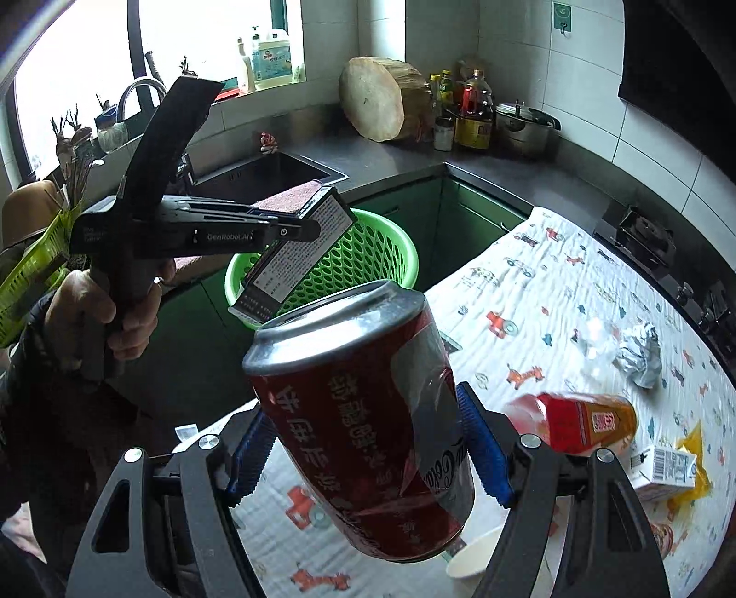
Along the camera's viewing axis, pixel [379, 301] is 3.1 inches out.
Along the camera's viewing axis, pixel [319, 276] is 21.7 inches out.
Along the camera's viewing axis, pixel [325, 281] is 22.2 inches out.
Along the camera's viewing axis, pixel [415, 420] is 2.9 inches out.
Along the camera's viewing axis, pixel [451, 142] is 29.6 inches out.
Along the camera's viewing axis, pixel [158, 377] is 20.3 inches out.
